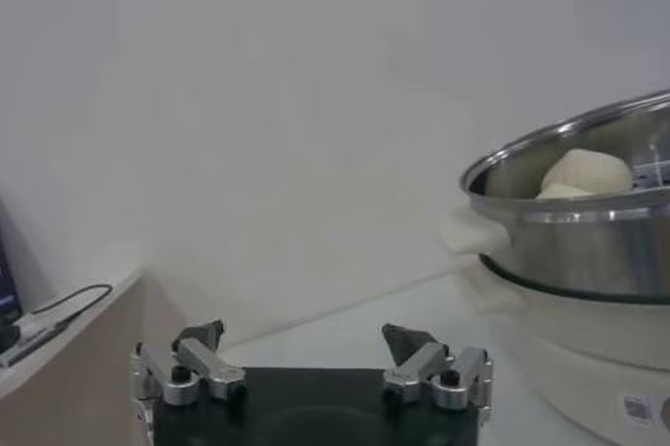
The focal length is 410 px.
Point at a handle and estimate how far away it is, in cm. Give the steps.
Position in the image: (473, 234)
Endpoints: (438, 232), (504, 229)
Apparent size = √((504 - 438)² + (232 - 229)²) = 66 px
True size ≈ 5.6 cm
Distance from the camera = focal length · true size / apparent size = 410 · 5.6 / 66 = 34.8 cm
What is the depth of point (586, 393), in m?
0.320
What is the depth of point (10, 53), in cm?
65.2
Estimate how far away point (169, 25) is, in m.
0.627
